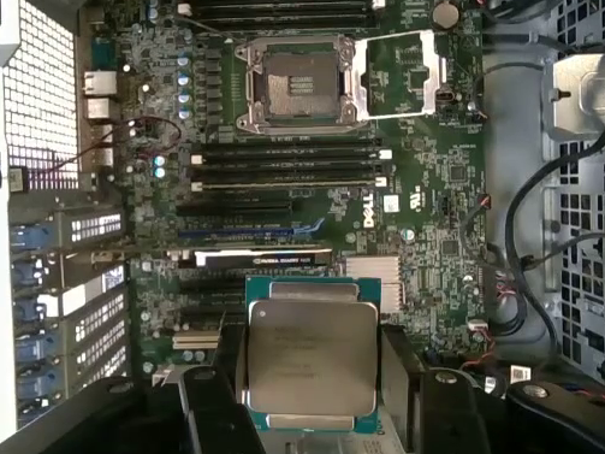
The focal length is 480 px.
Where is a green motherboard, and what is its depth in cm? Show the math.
Location: (316, 149)
Endpoints: (117, 178), (483, 153)
Size in pixels = sqrt((483 - 117)^2 + (178 - 153)^2) = 367 px
True size ≈ 29.1 cm
Distance = focal length * true size / size in pixels = 480 * 29.1 / 367 = 38.1 cm
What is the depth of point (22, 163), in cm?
25.3
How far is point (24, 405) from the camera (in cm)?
24.6
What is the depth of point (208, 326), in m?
0.377
